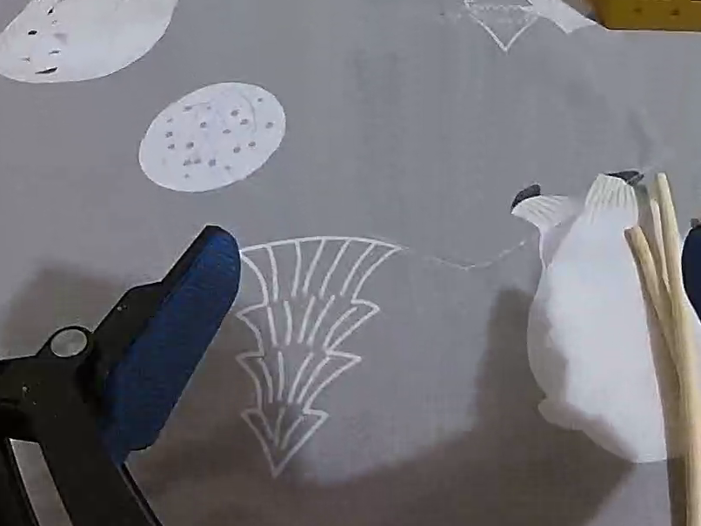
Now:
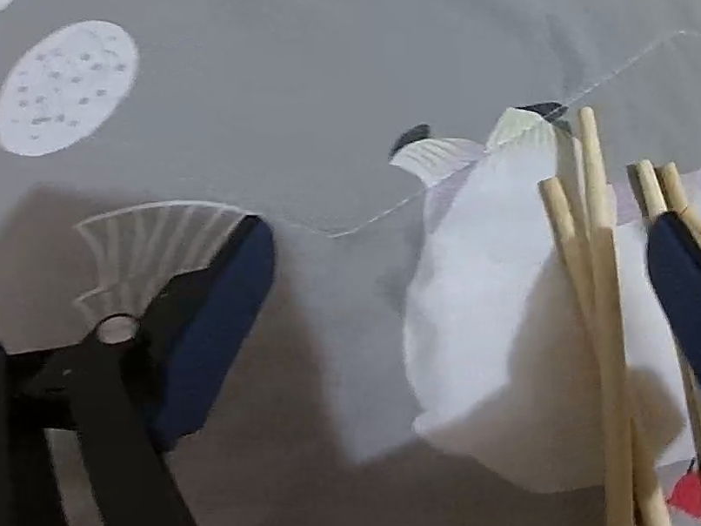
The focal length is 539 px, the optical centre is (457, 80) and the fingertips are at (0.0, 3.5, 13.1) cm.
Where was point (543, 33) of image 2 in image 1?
[621, 117]
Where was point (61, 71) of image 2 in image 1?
[210, 123]
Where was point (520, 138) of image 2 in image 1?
[610, 198]
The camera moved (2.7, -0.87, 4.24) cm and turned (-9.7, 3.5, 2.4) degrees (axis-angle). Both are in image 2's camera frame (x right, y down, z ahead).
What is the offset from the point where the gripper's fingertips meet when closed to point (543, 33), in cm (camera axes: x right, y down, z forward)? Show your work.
Match in image 1: (621, 117)
Lens distortion: too large to triangulate
Depth ≈ 18.3 cm
Right of the camera = (x - centre x) × depth / focal length = (543 - 457) × 18.3 / 539 = 2.9 cm
Down from the camera = (y - centre y) × depth / focal length = (33 - 80) × 18.3 / 539 = -1.6 cm
Offset = (right, down, depth) - fingertips = (2.9, -1.6, 18.3) - (0.0, 3.5, 13.1) = (2.9, -5.1, 5.2) cm
If I closed now, would that point be between the fingertips? no
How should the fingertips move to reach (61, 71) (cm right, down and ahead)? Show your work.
Match in image 1: (210, 123)
Lens distortion: too large to triangulate
Depth ≈ 15.2 cm
Right of the camera ≈ -13.9 cm
Down from the camera ≈ -0.3 cm
Offset = (right, down, depth) - fingertips = (-13.9, -0.3, 15.2) - (0.0, 3.5, 13.1) = (-13.9, -3.8, 2.1) cm
If I closed now, would that point be between the fingertips? no
